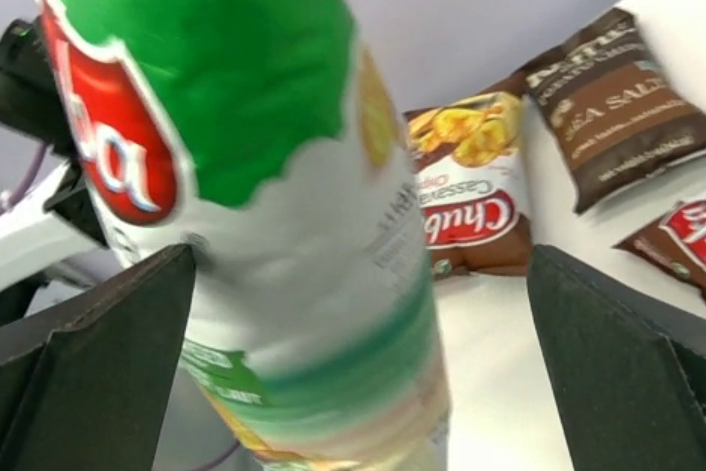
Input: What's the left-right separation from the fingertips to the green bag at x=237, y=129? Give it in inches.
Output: Left 1.1 inches.
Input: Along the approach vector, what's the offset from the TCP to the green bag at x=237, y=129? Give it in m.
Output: 0.013 metres.
